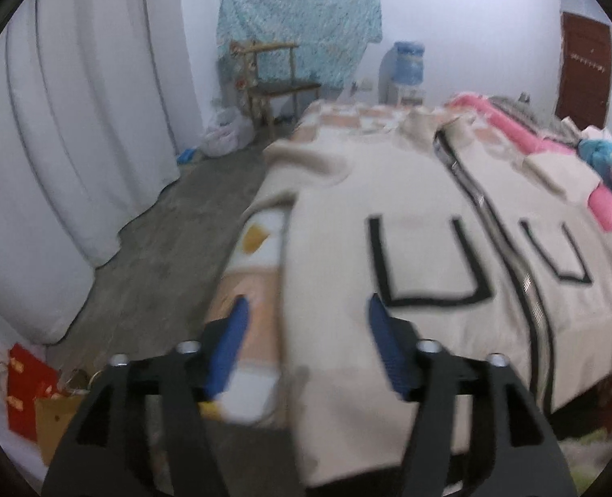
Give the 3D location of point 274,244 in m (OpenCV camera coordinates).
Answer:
(-0.034, -0.005, 0.260)

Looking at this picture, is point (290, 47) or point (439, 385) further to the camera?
point (290, 47)

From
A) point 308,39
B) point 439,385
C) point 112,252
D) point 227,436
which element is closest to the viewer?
point 439,385

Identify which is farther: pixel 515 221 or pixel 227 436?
pixel 227 436

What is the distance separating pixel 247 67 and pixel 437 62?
156.3cm

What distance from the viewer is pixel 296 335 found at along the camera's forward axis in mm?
189

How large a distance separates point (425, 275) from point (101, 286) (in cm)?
118.9

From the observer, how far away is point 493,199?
0.931 ft

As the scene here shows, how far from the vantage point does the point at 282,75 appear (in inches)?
65.84

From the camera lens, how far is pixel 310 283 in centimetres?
22.0

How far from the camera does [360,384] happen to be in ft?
0.51

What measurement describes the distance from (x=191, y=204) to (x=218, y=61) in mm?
1374

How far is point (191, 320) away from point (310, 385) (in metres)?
0.69

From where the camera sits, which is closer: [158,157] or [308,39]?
[158,157]

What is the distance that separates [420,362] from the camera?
6.9 centimetres

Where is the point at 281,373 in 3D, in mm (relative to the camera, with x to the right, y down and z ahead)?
(-18, 94, 169)

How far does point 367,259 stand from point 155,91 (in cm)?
171.7

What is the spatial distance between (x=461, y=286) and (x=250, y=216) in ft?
0.83

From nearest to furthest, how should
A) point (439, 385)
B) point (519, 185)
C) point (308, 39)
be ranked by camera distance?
1. point (439, 385)
2. point (519, 185)
3. point (308, 39)

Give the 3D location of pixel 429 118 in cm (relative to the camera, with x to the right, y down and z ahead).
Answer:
(24.4, -25.5, 39.9)

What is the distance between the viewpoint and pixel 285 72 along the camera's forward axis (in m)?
1.66

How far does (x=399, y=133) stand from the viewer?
1.396ft

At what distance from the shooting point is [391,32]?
1.36 meters
